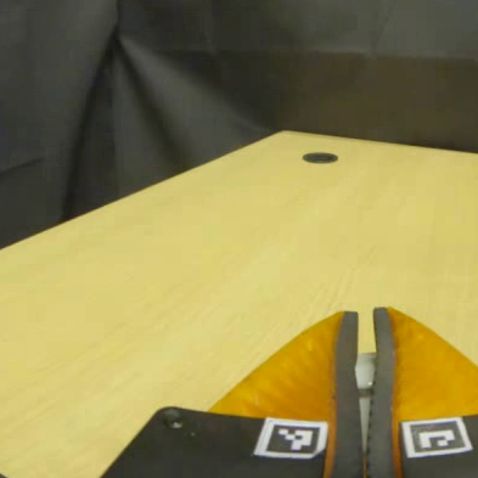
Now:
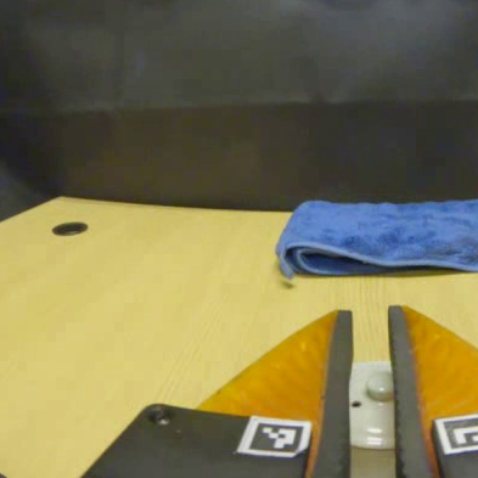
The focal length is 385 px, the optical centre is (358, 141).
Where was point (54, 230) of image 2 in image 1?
[304, 158]
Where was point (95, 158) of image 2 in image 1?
[340, 98]
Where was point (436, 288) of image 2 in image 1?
out of view
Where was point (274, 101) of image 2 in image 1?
out of view
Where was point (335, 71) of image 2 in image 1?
out of view
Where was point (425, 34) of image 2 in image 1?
out of view
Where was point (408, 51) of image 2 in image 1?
out of view
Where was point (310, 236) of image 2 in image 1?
out of view
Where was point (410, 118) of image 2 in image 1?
out of view
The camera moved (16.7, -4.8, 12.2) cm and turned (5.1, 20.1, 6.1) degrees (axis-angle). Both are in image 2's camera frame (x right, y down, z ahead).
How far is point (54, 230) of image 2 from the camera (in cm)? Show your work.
Match in image 1: (304, 158)
Lens distortion: too large to triangulate
Estimated depth ≈ 44.1 cm
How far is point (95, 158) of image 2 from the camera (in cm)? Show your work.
Match in image 1: (340, 98)
Lens distortion: too large to triangulate
Estimated depth ≈ 56.0 cm
